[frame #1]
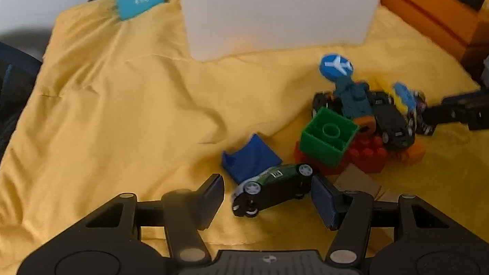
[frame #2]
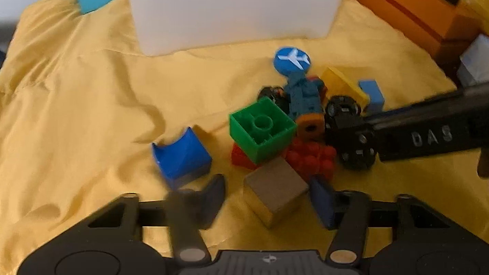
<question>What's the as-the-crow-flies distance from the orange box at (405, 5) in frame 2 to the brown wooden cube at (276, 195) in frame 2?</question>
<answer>I'd say 0.381 m.</answer>
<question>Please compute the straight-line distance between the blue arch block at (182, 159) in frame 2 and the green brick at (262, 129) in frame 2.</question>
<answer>0.059 m or so.</answer>
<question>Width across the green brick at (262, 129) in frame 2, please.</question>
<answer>Roughly 0.035 m.</answer>
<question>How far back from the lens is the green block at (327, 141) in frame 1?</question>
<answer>It's about 0.166 m away.</answer>
